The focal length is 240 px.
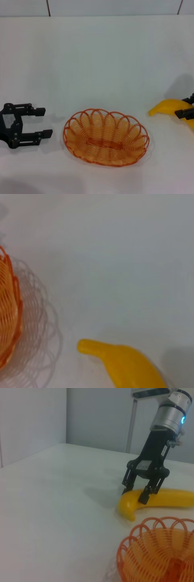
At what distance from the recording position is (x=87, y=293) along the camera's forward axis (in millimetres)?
269

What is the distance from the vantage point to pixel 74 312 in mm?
258

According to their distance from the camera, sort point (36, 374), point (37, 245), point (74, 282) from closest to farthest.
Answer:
point (36, 374), point (74, 282), point (37, 245)

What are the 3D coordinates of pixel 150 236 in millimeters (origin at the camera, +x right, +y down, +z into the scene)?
(64, -66, 299)

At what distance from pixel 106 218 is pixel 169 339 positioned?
7.47 inches

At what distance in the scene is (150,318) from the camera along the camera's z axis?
0.24 metres

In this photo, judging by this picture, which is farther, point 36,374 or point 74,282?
point 74,282

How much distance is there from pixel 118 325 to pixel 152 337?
0.111 ft

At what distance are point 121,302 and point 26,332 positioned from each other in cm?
10.3

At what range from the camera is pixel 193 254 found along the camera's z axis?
0.27 m

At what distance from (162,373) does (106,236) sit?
0.18m

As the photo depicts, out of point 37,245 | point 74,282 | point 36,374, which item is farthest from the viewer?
point 37,245

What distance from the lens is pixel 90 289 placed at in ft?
0.89

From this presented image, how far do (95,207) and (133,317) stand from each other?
18.7 centimetres

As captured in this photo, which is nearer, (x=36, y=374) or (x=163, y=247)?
(x=36, y=374)

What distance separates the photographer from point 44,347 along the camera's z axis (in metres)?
0.24

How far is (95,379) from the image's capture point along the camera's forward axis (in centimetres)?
21.3

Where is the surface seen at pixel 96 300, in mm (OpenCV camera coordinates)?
(0, 11, 261)

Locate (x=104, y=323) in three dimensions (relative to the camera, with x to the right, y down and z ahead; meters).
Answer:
(0.008, 0.033, 0.244)

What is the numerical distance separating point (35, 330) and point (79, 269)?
0.09 metres

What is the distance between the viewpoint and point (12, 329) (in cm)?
24.1

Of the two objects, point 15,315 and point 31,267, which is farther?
point 31,267

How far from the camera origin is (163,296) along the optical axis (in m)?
0.25
